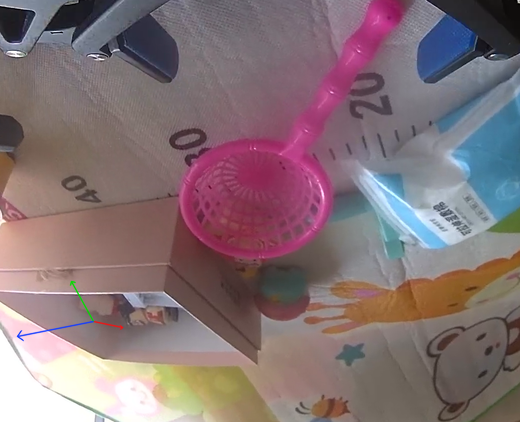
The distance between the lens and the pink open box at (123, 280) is 8.6in.
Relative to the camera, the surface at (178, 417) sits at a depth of 20.9in.
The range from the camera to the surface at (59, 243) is 9.8in.
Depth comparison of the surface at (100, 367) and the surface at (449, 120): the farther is the surface at (100, 367).
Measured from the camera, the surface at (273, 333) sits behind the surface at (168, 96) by 12.0in.
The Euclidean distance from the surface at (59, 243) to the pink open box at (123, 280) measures 2.9in.
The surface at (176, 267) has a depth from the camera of 8.7in.
